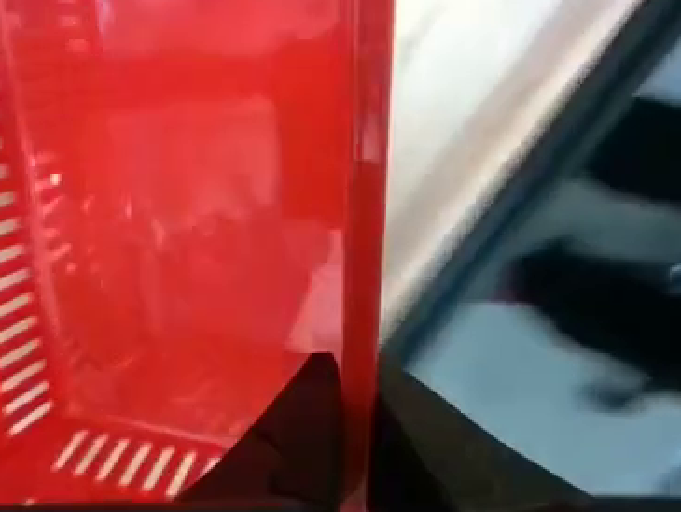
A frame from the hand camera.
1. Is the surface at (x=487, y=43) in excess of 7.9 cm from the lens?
yes
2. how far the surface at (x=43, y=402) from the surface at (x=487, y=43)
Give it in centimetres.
17.1 cm
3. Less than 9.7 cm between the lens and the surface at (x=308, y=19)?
no
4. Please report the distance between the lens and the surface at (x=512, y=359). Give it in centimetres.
23.2 cm
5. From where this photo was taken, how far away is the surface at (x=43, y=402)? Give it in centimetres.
16.7 cm
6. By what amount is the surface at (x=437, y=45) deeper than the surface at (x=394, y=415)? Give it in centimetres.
10.7 cm
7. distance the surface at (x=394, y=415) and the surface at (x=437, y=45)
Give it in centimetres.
13.8 cm
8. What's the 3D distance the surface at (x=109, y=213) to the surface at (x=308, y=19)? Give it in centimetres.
7.5 cm
